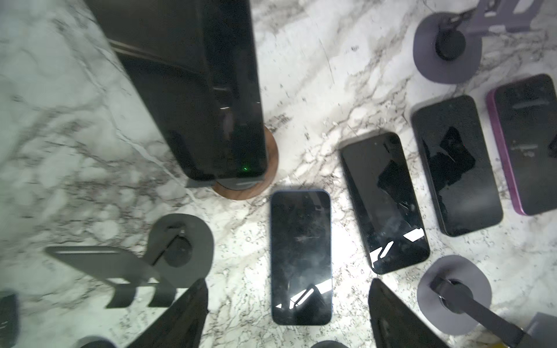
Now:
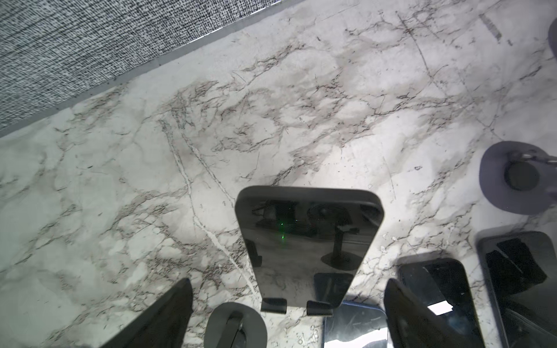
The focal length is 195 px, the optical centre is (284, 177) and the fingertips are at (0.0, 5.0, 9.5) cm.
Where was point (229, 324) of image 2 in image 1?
[168, 232]
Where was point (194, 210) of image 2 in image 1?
[114, 122]
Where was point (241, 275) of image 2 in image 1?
[179, 185]
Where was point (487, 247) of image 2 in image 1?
[420, 116]
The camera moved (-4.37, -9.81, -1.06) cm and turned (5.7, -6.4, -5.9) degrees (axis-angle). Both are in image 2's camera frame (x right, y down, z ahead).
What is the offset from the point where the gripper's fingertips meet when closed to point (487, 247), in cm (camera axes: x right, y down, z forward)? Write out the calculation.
Same point in image 1: (420, 116)
Lens distortion: small, but non-square pixels can throw off triangulation
Estimated depth ≈ 21.6 cm
Right of the camera ≈ 22.5 cm
Down from the camera ≈ 7.3 cm
From the fingertips = (right, down, depth) - fingertips = (22.5, 7.3, 21.6) - (0.0, 5.0, 9.5) = (22.5, 2.3, 12.1) cm
Is that point where the fingertips would close? no
